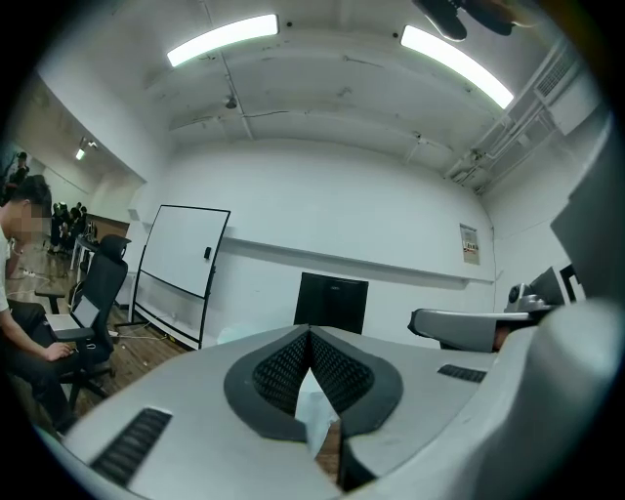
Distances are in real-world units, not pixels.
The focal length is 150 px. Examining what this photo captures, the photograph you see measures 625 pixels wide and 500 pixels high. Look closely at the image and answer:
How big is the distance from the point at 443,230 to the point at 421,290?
81.3 cm

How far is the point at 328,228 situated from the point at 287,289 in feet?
2.48

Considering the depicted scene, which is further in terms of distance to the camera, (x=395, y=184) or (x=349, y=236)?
(x=395, y=184)

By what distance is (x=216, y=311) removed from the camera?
1421mm

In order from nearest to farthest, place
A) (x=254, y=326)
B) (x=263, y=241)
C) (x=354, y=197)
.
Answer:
(x=254, y=326), (x=263, y=241), (x=354, y=197)

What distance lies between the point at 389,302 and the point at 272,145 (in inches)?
96.35

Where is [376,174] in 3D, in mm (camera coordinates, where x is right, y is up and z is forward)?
(804, 961, 1649)

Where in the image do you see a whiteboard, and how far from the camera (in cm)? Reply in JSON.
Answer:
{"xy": [180, 273], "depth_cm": 119.8}

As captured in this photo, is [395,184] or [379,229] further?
[395,184]

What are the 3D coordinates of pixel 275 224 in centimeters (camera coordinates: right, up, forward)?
(-37.7, 27.4, 148.3)

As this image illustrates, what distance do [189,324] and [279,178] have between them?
2085mm

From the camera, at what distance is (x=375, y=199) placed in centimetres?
156.2

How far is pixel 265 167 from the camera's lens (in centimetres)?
166.3

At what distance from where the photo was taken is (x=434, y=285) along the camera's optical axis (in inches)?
57.21

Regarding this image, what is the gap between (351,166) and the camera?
5.478ft

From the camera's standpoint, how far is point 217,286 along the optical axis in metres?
1.48

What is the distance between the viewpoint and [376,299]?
143.3 centimetres

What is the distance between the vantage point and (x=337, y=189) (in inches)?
62.32
